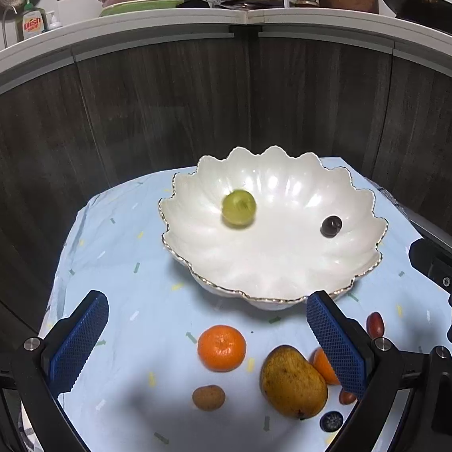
A grasp on the round fruit at (240, 206) requires a jaw opening of about five centimetres.
Measured from the camera, the farther of the small fruit at (320, 361) and the white scalloped bowl is the white scalloped bowl.
